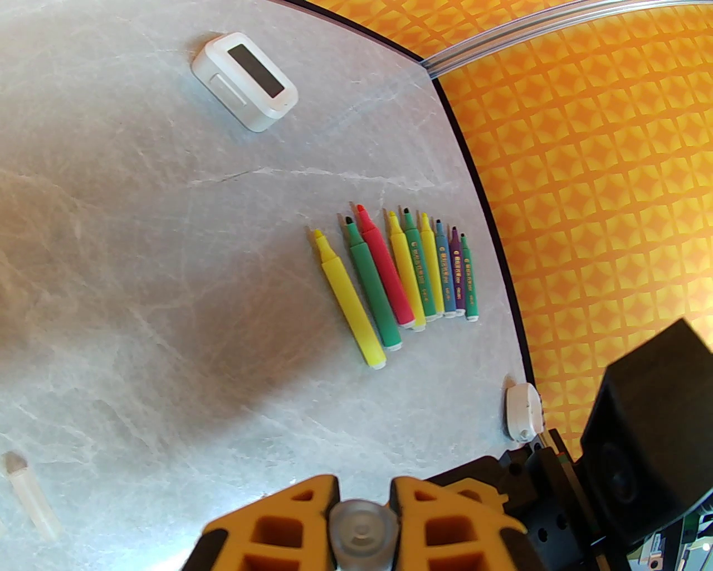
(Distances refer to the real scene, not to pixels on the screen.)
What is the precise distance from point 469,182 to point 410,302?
34.3cm

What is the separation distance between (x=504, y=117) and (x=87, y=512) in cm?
79.0

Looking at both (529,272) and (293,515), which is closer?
(293,515)

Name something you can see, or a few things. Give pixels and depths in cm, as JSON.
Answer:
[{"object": "pen cap", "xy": [362, 533], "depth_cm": 7.1}]

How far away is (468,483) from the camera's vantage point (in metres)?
0.12

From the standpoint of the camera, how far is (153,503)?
0.518 ft

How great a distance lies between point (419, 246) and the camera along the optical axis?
0.39m

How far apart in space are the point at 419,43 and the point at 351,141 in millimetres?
389

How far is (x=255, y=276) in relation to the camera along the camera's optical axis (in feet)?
0.80

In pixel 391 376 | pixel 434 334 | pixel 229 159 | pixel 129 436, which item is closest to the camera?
pixel 129 436

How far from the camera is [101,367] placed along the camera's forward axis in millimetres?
156

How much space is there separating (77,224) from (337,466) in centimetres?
24.3

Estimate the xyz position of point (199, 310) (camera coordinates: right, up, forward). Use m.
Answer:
(-0.092, -0.006, 0.209)

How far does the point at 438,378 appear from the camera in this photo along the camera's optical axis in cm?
39.6

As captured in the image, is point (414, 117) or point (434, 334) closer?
point (434, 334)

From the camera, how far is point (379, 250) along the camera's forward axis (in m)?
0.34

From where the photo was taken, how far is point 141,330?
0.584 feet

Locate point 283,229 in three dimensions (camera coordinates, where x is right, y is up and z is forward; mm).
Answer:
(-53, 52, 270)
